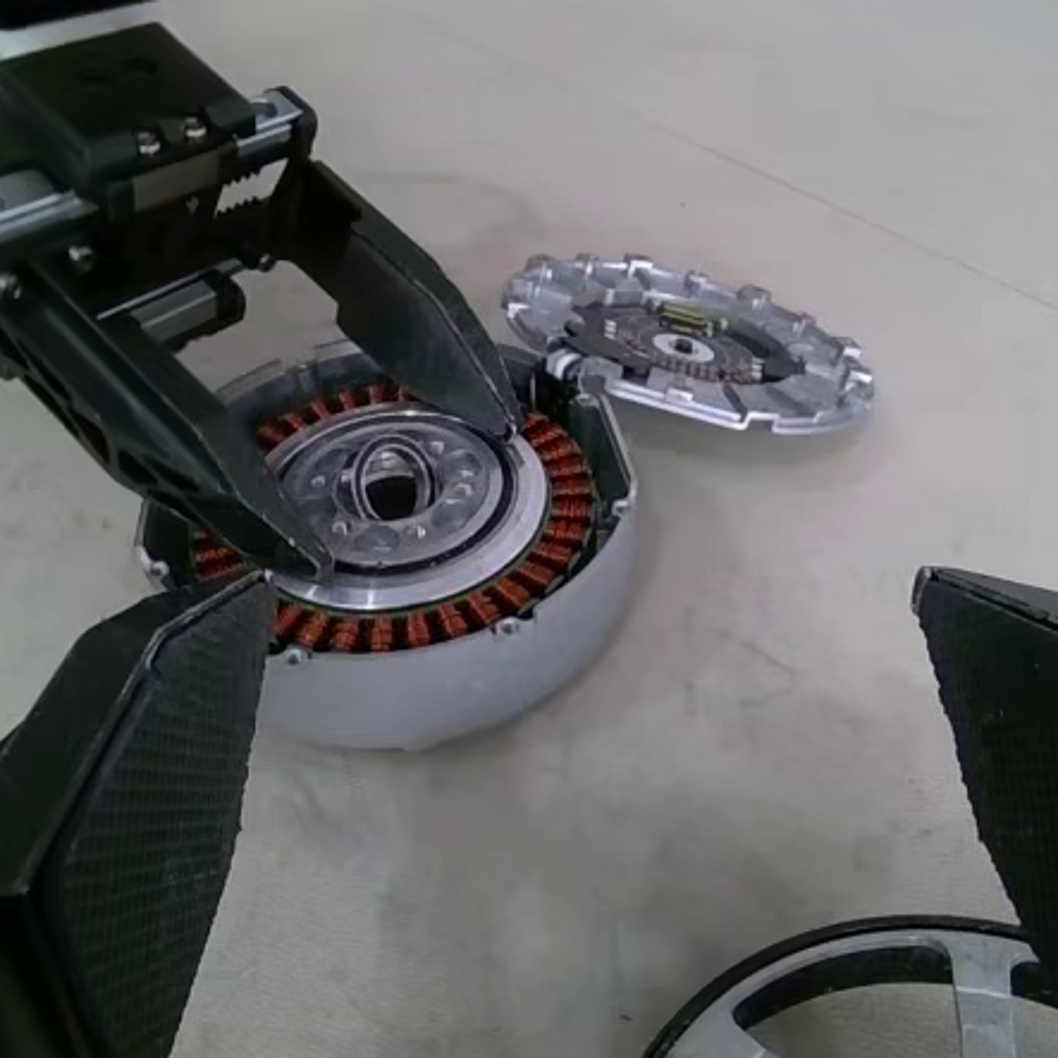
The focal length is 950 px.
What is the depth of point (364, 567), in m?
0.17
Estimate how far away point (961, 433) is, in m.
0.23
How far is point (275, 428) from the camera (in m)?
0.20
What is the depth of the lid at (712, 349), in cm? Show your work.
True size ~ 9.2 cm
Endpoints: (504, 293), (873, 393)
Apparent size = sqrt((873 - 504)**2 + (393 - 293)**2) = 382 px
Distance from the camera = focal length * true size / apparent size = 950 * 9.2 / 382 = 22.9 cm
